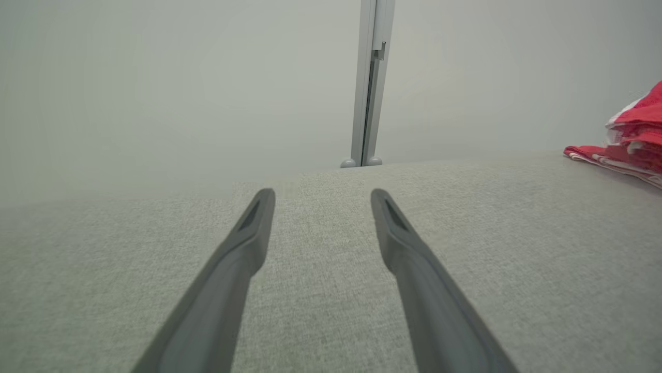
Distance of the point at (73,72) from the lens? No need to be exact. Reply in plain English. 433 millimetres or so.
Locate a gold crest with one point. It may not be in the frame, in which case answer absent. absent
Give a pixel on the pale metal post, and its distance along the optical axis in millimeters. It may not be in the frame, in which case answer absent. (370,83), 575 millimetres
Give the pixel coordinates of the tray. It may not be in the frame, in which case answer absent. absent
